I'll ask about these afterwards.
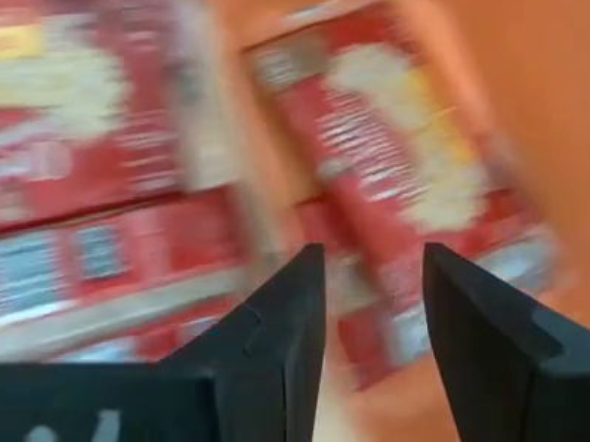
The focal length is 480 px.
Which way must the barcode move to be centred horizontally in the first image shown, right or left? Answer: right
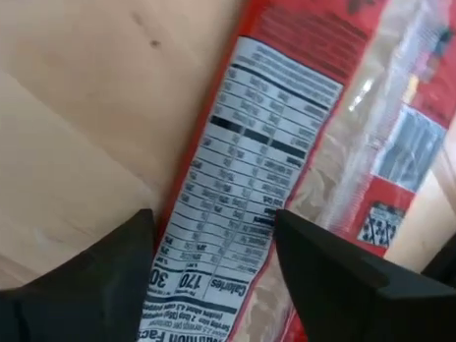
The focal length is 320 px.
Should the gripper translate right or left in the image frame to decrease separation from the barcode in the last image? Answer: right
